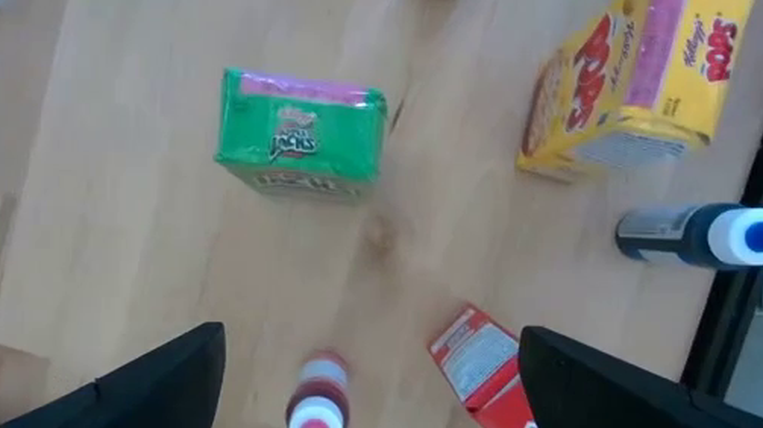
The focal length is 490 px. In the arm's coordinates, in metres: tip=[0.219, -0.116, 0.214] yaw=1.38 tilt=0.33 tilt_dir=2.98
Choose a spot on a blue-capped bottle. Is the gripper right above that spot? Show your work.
Blue-capped bottle: at (700, 232)
Spot straight below the gripper: (345, 283)
Error right in the picture ≈ 0.179 m
Error up in the picture ≈ 0.029 m
Picture right, in the arm's axes = (cos(yaw), sin(yaw)) = (cos(1.38), sin(1.38)) = (0.190, 0.982)
Picture up, in the arm's axes = (-sin(yaw), cos(yaw)) = (-0.982, 0.190)
Move = error right * picture right + error up * picture up = 0.179 * (0.190, 0.982) + 0.029 * (-0.982, 0.190) = (0.006, 0.181) m
Target = tip + move = (0.219, -0.116) + (0.006, 0.181) = (0.225, 0.065) m
Length of the move = sqrt(0.006^2 + 0.181^2) = 0.181 m
Lined up (within 0.02 m)? 0.181 >= 0.02, so no
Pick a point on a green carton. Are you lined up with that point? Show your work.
Green carton: at (298, 134)
Spot straight below the gripper: (345, 283)
Error right in the picture ≈ -0.022 m
Error up in the picture ≈ 0.070 m
Picture right, in the arm's axes = (cos(yaw), sin(yaw)) = (cos(1.38), sin(1.38)) = (0.190, 0.982)
Picture up, in the arm's axes = (-sin(yaw), cos(yaw)) = (-0.982, 0.190)
Move = error right * picture right + error up * picture up = -0.022 * (0.190, 0.982) + 0.070 * (-0.982, 0.190) = (-0.073, -0.008) m
Target = tip + move = (0.219, -0.116) + (-0.073, -0.008) = (0.146, -0.124) m
Length of the move = sqrt((-0.073)^2 + (-0.008)^2) = 0.073 m
Lined up (within 0.02 m)? 0.073 >= 0.02, so no
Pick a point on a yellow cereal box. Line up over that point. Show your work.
Yellow cereal box: at (631, 73)
Spot straight below the gripper: (345, 283)
Error right in the picture ≈ 0.117 m
Error up in the picture ≈ 0.094 m
Picture right, in the arm's axes = (cos(yaw), sin(yaw)) = (cos(1.38), sin(1.38)) = (0.190, 0.982)
Picture up, in the arm's axes = (-sin(yaw), cos(yaw)) = (-0.982, 0.190)
Move = error right * picture right + error up * picture up = 0.117 * (0.190, 0.982) + 0.094 * (-0.982, 0.190) = (-0.070, 0.133) m
Target = tip + move = (0.219, -0.116) + (-0.070, 0.133) = (0.149, 0.017) m
Length of the move = sqrt((-0.070)^2 + 0.133^2) = 0.150 m
Lined up before moving (within 0.02 m)? 0.150 >= 0.02, so no
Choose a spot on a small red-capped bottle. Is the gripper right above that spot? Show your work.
Small red-capped bottle: at (317, 415)
Spot straight below the gripper: (345, 283)
Error right in the picture ≈ -0.016 m
Error up in the picture ≈ -0.060 m
Picture right, in the arm's axes = (cos(yaw), sin(yaw)) = (cos(1.38), sin(1.38)) = (0.190, 0.982)
Picture up, in the arm's axes = (-sin(yaw), cos(yaw)) = (-0.982, 0.190)
Move = error right * picture right + error up * picture up = -0.016 * (0.190, 0.982) + (-0.060) * (-0.982, 0.190) = (0.056, -0.027) m
Target = tip + move = (0.219, -0.116) + (0.056, -0.027) = (0.275, -0.143) m
Length of the move = sqrt(0.056^2 + (-0.027)^2) = 0.062 m
Lined up (within 0.02 m)? 0.062 >= 0.02, so no
